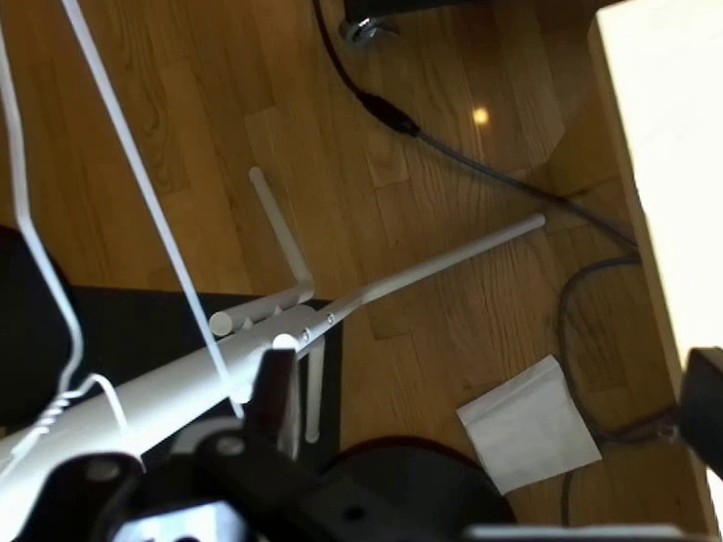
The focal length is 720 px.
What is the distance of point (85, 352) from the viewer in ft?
3.86

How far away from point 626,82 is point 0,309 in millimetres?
1141

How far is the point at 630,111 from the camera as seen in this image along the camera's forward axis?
29.0 centimetres

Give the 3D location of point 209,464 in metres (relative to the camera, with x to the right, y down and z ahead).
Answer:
(-0.024, 0.030, 0.110)

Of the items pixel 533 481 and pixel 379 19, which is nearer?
pixel 379 19

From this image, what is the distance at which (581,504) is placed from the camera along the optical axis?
1066 millimetres

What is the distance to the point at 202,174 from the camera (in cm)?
111.4

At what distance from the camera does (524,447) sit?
1.07m

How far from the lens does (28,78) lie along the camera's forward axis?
45.73 inches

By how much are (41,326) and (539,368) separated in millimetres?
793

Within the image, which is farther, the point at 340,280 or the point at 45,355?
the point at 45,355

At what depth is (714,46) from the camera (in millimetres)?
281

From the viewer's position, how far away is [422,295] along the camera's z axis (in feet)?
3.54

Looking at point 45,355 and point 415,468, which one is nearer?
point 415,468

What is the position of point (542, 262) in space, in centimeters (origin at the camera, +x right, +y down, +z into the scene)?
(26.3, -1.2, 103.9)

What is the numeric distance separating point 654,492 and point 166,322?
78.5cm

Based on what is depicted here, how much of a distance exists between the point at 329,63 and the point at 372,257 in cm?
29.2
